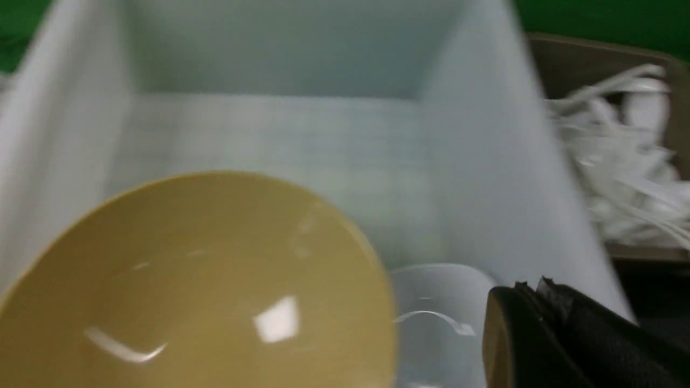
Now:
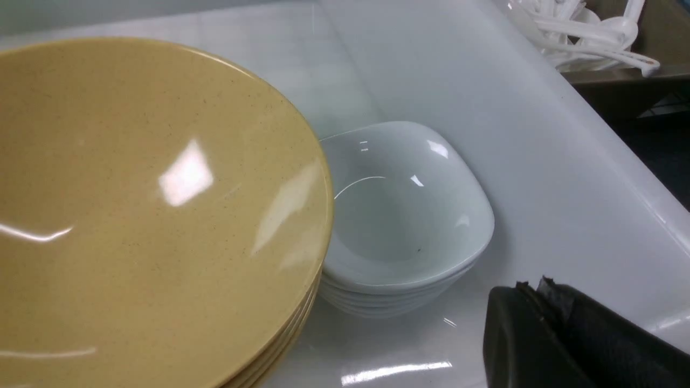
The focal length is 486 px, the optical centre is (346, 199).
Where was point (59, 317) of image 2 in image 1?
out of view
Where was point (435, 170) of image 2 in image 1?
hidden
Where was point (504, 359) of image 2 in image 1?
on the gripper
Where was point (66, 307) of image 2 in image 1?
out of view
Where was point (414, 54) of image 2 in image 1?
[486, 198]
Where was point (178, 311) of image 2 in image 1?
out of view
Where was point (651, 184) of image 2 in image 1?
out of view
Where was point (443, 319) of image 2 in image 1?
out of view
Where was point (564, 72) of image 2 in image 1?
[619, 243]
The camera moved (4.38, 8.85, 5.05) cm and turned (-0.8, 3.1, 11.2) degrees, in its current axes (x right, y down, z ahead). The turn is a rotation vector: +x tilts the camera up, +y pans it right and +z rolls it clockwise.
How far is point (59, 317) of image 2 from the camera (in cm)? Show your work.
Same point in image 1: out of view, so can't triangulate
Depth ≈ 26.0 cm
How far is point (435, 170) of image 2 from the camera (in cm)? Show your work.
Same point in image 1: hidden, so can't triangulate
Depth ≈ 34.2 cm
